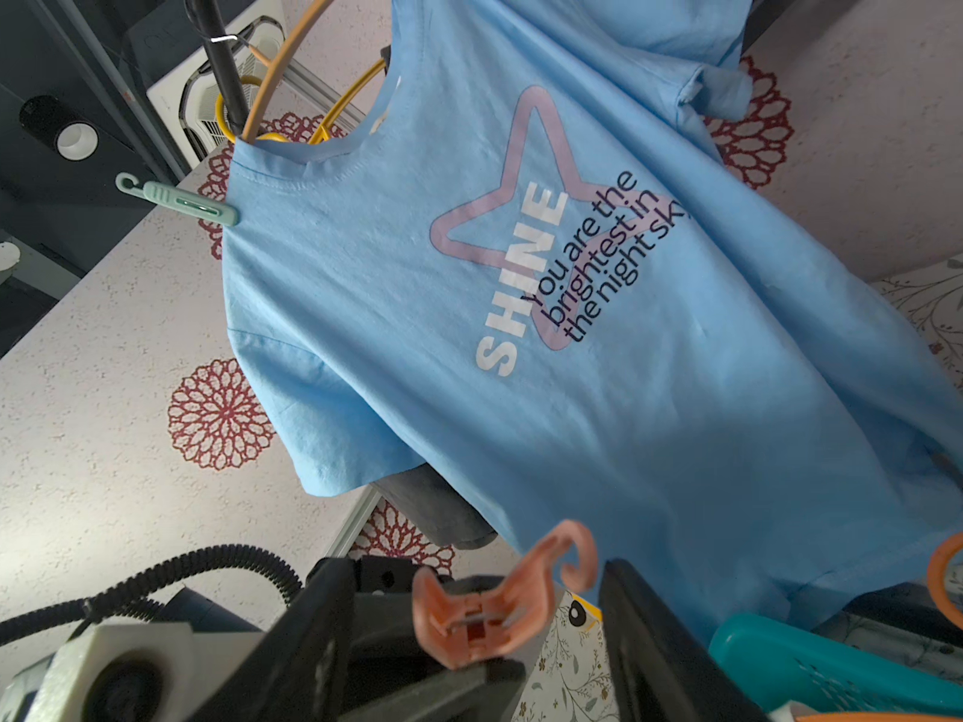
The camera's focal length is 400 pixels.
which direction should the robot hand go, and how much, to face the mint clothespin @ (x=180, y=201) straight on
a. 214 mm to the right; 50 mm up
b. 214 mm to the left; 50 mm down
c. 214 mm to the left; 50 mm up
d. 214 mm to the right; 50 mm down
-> c
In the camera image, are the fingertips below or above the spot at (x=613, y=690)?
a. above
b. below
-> a
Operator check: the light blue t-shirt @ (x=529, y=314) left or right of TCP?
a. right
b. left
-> a
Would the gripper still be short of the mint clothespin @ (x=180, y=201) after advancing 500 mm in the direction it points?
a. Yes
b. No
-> b
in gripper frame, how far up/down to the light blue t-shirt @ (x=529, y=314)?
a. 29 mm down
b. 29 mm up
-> a
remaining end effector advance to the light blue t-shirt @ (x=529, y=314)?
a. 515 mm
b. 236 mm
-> b
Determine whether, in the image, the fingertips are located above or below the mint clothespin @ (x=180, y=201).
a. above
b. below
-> b
